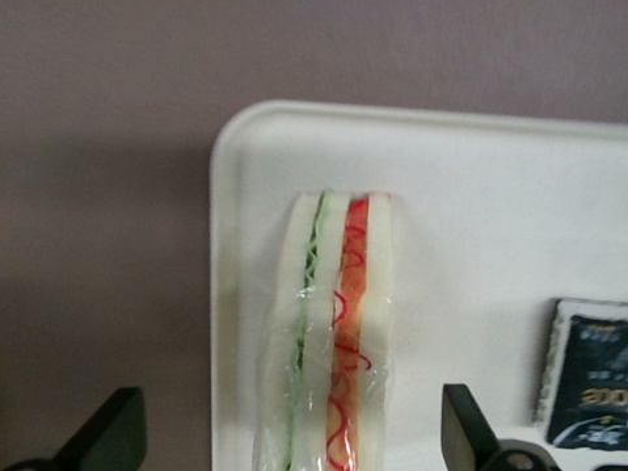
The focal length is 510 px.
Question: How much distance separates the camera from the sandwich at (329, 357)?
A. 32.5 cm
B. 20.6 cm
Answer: B. 20.6 cm

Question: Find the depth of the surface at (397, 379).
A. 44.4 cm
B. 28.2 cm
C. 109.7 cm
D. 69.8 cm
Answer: B. 28.2 cm

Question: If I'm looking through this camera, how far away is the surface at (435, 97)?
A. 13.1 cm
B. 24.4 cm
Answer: B. 24.4 cm

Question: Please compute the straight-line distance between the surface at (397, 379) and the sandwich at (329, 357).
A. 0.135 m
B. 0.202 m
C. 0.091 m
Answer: C. 0.091 m

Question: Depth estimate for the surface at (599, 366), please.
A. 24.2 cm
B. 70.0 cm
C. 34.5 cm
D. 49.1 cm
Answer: A. 24.2 cm

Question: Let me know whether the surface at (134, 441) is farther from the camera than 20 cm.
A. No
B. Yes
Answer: A. No

